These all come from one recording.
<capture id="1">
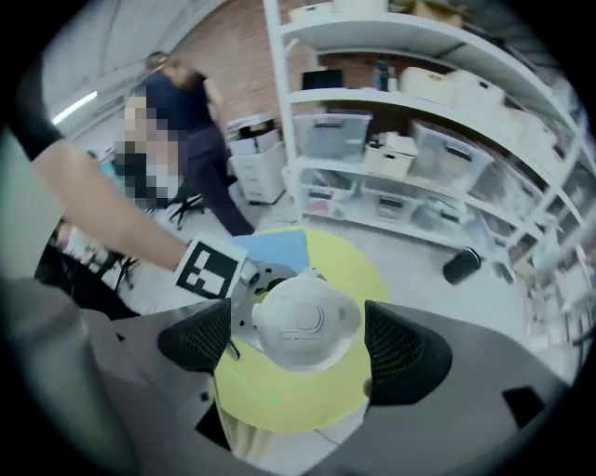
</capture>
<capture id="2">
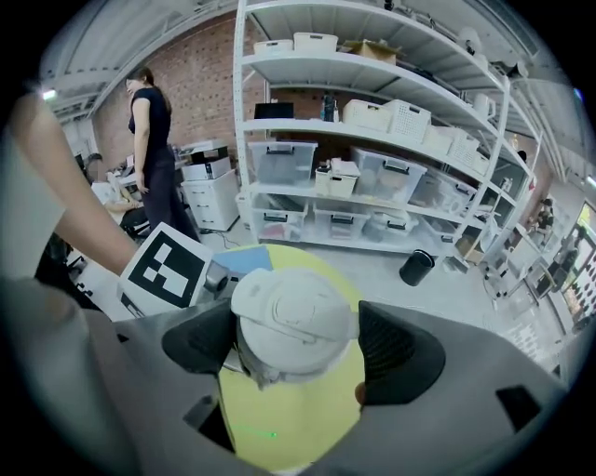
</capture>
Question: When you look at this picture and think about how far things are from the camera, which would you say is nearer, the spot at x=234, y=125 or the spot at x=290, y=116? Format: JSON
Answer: {"value": "spot at x=290, y=116"}

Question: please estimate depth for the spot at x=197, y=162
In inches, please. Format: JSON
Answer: {"value_in": 45.5}

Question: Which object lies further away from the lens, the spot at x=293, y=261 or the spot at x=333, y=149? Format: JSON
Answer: {"value": "spot at x=333, y=149"}

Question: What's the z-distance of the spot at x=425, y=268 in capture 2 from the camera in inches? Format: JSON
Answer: {"value_in": 36.2}

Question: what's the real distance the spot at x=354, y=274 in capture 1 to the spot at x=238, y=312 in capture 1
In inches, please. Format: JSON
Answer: {"value_in": 10.7}

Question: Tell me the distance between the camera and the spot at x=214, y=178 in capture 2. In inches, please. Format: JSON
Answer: {"value_in": 46.2}

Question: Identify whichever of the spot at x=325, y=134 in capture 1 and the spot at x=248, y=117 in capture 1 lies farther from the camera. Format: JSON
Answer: {"value": "spot at x=248, y=117 in capture 1"}

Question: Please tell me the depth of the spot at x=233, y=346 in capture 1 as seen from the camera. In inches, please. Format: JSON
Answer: {"value_in": 9.9}

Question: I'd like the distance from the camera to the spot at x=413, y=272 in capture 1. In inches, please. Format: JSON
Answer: {"value_in": 36.7}

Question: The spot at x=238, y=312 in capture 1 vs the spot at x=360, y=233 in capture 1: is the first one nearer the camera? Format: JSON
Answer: {"value": true}

